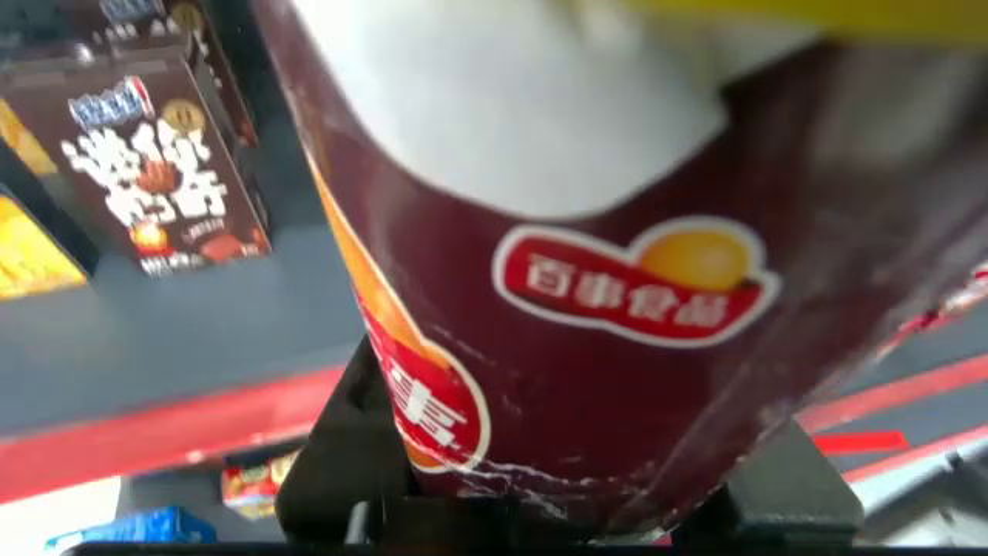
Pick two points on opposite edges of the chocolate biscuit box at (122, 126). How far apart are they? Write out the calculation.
Actual size ~ 14.5 cm
Endpoints: (91, 46), (179, 269)
Size in the image = sqrt((179 - 91)**2 + (269 - 46)**2) = 240 px
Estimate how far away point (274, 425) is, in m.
0.318
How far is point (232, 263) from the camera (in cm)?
37.3
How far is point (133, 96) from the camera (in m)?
0.270
